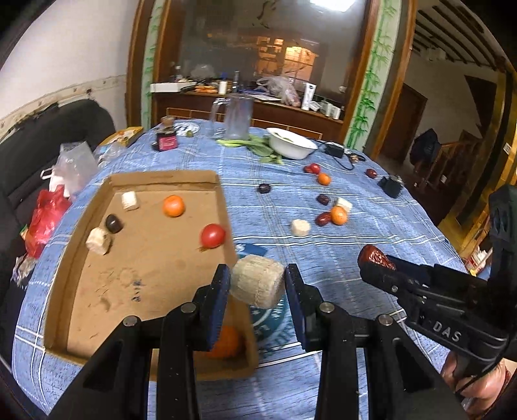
1. Should the photographer's focus distance for the orange near x=228, y=346 be set farther or nearer compared with that for the tomato near x=212, y=234?
nearer
2. If the camera were focused on the tomato near x=212, y=234, would switching to the orange near x=228, y=346 mean focusing nearer?
yes
3. In a coordinate system for this image where y increases upward, would the dark round fruit near x=264, y=188 get a higher y value than the orange near x=228, y=346?
yes
